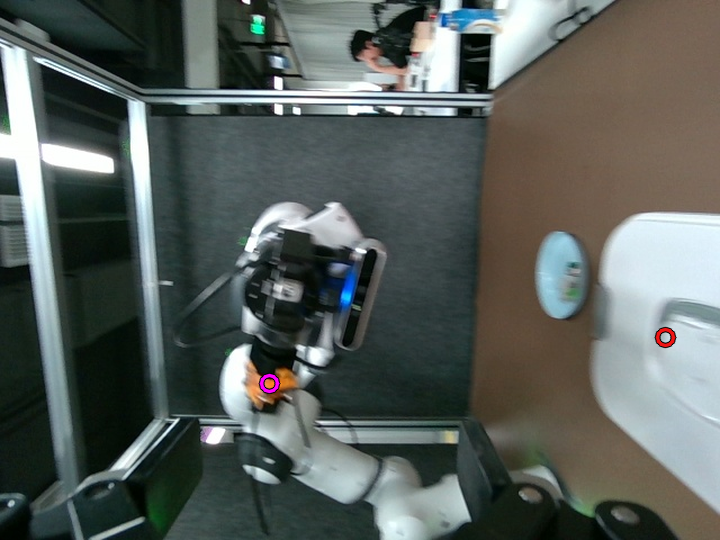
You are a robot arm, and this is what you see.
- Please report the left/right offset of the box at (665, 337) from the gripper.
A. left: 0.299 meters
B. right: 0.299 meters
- B. right: 0.299 meters
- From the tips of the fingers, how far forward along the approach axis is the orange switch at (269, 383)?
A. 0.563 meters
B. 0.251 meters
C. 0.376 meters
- C. 0.376 meters
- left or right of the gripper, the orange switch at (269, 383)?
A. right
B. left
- B. left
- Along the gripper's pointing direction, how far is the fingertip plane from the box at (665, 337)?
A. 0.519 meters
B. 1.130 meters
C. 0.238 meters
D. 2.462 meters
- C. 0.238 meters
